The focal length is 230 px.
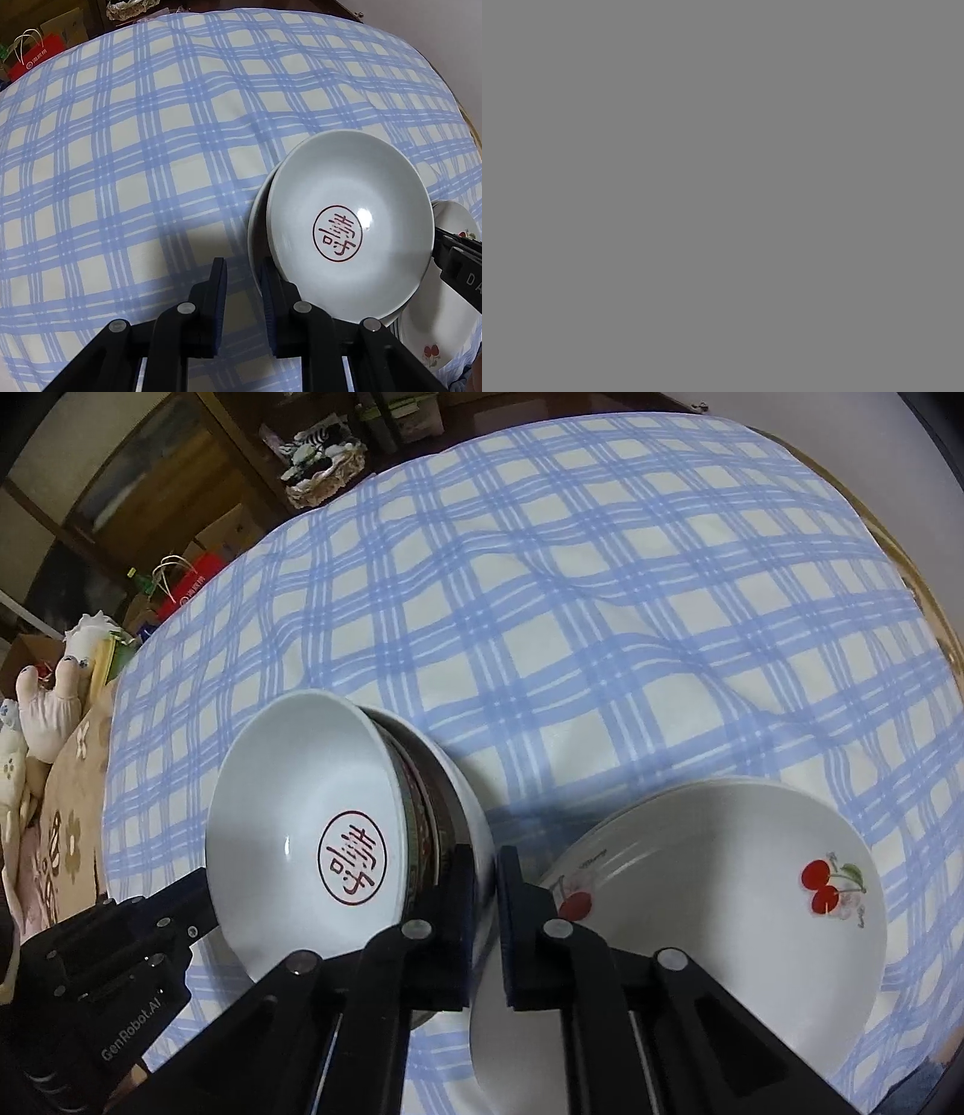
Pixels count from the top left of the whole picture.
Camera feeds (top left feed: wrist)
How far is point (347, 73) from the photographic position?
24.2 centimetres

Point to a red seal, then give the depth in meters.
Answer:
[351, 224], 0.157 meters

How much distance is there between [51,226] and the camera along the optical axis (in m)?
0.15

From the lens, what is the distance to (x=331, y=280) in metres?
0.14

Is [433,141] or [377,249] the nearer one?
[377,249]

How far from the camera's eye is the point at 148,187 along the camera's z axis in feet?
0.55

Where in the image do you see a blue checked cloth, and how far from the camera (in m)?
[136,150], 0.177 m

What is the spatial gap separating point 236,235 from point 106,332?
0.12 metres

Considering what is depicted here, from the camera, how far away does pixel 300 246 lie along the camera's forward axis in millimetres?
150

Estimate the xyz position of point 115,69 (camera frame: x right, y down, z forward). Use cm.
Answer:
(-14.6, -14.8, 20.3)

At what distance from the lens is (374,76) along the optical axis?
250 mm

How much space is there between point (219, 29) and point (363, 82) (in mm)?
199

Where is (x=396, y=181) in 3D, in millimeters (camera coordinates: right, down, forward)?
(118, -12, 143)

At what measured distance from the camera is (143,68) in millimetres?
205

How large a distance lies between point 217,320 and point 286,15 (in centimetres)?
38.6

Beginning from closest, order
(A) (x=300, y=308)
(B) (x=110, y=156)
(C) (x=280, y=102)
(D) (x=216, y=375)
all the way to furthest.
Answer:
(A) (x=300, y=308), (D) (x=216, y=375), (B) (x=110, y=156), (C) (x=280, y=102)

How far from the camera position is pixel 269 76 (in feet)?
0.72

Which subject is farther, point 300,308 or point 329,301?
point 329,301

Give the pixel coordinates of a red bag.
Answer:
(36, 56)

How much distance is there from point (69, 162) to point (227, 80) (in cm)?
17.4
